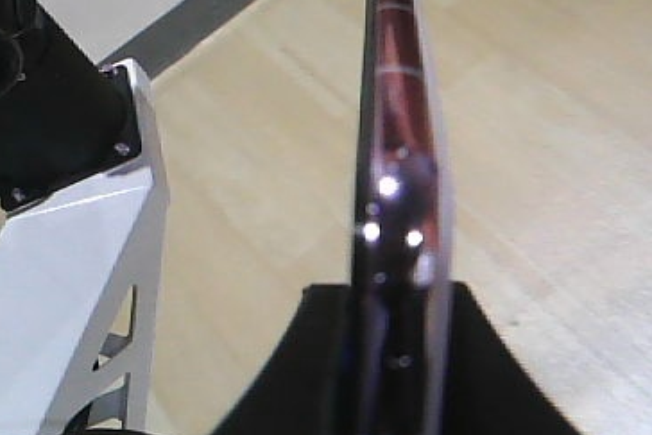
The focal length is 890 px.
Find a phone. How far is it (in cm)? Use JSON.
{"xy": [418, 301], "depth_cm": 8.1}
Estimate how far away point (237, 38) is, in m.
1.718
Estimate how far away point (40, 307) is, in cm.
49.2
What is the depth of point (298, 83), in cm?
159.8
